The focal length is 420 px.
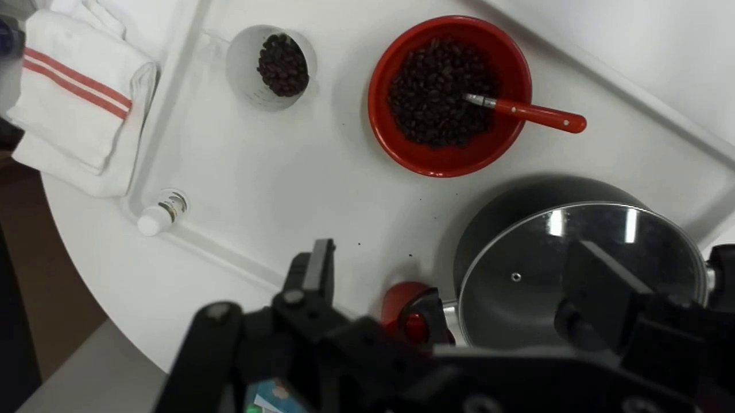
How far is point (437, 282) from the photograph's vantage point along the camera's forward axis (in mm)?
582

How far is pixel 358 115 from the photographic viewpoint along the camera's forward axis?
0.498 m

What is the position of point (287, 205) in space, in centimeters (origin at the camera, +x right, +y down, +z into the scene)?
(-10.6, -0.2, 55.3)

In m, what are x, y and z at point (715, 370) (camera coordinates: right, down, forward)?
(0.093, 0.044, 0.113)

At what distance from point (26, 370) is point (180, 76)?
0.794 m

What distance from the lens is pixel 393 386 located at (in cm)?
8.0

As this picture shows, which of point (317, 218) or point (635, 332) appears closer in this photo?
point (635, 332)

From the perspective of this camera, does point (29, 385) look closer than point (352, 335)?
No

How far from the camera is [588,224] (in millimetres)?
418

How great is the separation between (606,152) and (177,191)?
1.756ft

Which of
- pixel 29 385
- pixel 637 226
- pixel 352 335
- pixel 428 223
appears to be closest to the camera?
pixel 352 335

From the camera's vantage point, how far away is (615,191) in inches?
19.23

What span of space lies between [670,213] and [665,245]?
4.63 inches

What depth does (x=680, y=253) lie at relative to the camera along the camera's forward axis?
0.420 metres

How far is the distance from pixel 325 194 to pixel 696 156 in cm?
43.5

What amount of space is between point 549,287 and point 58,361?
105.6 cm

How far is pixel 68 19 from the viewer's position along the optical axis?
0.471 metres

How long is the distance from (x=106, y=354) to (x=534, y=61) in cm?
110.9

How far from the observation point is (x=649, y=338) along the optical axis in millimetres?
94

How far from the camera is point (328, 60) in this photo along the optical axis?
47.5 centimetres

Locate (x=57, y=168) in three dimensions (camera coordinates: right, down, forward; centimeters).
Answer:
(-36.9, -4.5, 50.1)

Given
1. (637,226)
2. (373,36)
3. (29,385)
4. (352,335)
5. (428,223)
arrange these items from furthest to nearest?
(29,385) → (428,223) → (373,36) → (637,226) → (352,335)
